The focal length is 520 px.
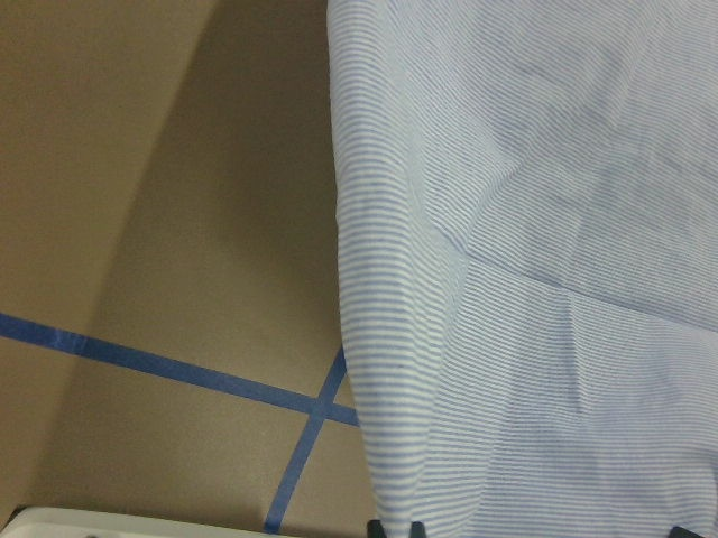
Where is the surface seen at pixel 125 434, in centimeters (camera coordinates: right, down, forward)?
(-11.3, 7.8, 25.1)

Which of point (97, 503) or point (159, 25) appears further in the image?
point (97, 503)

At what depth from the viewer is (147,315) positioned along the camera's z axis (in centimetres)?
24.9

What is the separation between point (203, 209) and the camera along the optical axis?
0.823 feet

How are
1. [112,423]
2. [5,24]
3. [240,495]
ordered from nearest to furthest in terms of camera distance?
[5,24] < [112,423] < [240,495]

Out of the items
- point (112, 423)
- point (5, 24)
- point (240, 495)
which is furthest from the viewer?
point (240, 495)

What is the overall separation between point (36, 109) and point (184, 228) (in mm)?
77

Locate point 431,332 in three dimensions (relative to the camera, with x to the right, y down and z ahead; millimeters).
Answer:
(25, 21, 183)

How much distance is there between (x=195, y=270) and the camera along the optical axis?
0.256 meters

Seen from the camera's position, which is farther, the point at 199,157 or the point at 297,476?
the point at 297,476

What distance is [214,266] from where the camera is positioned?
259mm

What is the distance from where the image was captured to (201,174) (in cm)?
24.7

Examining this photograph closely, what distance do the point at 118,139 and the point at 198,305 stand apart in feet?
0.277

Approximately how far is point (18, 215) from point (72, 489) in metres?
0.130

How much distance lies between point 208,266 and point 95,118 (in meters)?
0.082

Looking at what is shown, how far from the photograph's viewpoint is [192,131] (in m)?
0.242

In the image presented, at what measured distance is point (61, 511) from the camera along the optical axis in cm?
24.2

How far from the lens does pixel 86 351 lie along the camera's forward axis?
23.7cm

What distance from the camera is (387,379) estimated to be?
0.530 ft

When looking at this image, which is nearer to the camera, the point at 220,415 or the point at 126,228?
the point at 126,228

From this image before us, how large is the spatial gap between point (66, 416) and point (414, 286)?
0.178 metres

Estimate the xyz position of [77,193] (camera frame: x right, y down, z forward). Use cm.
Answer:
(-12.4, -3.5, 22.9)

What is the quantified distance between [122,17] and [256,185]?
0.297 ft
